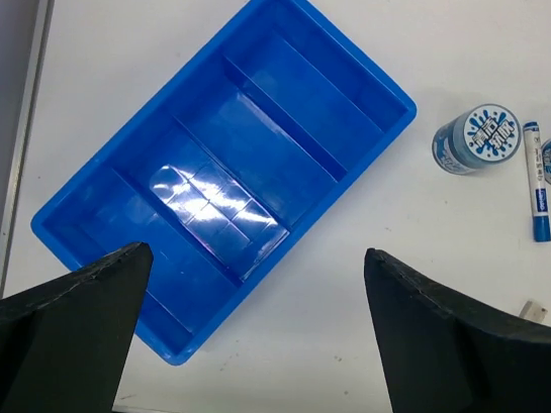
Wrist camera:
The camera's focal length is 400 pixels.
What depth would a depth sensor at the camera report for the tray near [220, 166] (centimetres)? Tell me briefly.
Maybe 45.7 cm.
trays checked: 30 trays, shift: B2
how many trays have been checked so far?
30 trays have been checked.
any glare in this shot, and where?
Yes, bright glare inside the blue tray
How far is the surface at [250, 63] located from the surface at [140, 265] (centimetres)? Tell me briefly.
Estimated: 37.6 cm.
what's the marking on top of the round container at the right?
The white top has a blue splat-like design with dark lettering across it.
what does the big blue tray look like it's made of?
It looks like smooth, shiny plastic.
